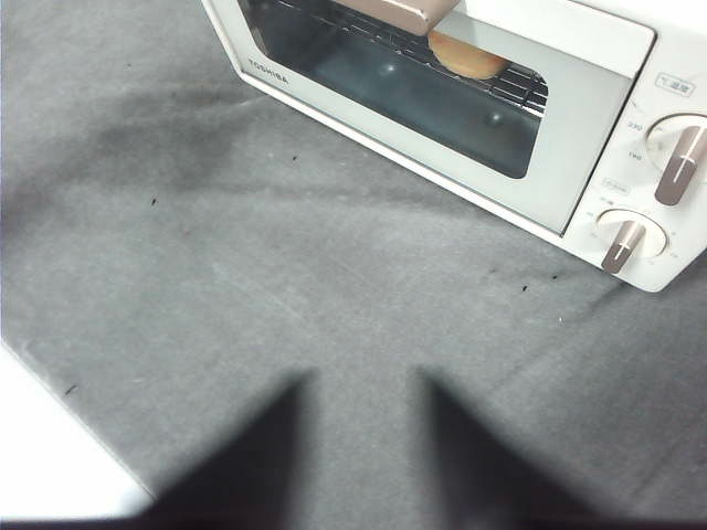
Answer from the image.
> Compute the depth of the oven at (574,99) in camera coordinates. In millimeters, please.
227 mm
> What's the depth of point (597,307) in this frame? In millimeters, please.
340 mm
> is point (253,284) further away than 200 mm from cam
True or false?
true
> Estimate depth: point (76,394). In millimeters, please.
360 mm
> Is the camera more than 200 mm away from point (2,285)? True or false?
true
